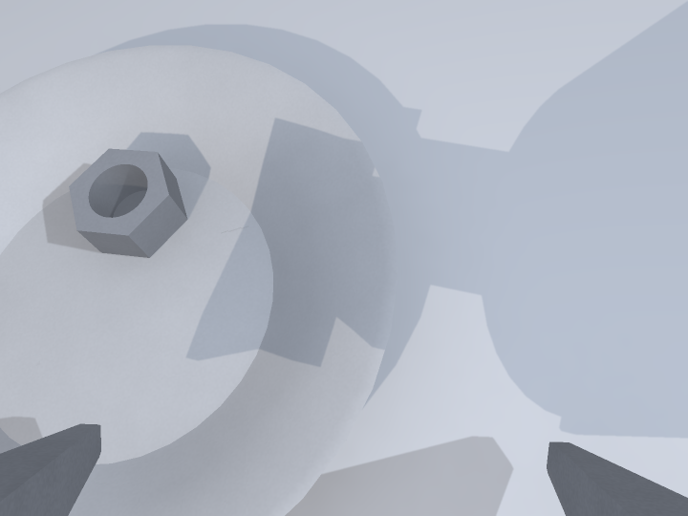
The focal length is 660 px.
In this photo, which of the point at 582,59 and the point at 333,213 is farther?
the point at 582,59

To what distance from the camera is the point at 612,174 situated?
173 millimetres

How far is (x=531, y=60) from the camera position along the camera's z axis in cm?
19.3

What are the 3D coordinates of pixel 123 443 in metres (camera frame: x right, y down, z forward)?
(-0.053, 0.045, 0.158)

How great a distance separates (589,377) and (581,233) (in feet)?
0.123

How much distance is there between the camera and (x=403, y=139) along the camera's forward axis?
0.188m

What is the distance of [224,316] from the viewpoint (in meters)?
0.168

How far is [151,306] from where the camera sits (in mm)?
173

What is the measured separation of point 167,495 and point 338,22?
0.491ft

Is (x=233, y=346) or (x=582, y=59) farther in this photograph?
(x=582, y=59)

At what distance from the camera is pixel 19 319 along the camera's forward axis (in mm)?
178

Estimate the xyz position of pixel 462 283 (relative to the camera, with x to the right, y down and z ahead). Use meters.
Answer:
(0.030, 0.006, 0.167)

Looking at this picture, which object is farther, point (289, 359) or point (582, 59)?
point (582, 59)

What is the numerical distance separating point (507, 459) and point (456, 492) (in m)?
0.014

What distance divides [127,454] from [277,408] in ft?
0.130

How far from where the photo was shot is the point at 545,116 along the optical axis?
0.184m

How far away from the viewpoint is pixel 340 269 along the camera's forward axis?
15.8 centimetres
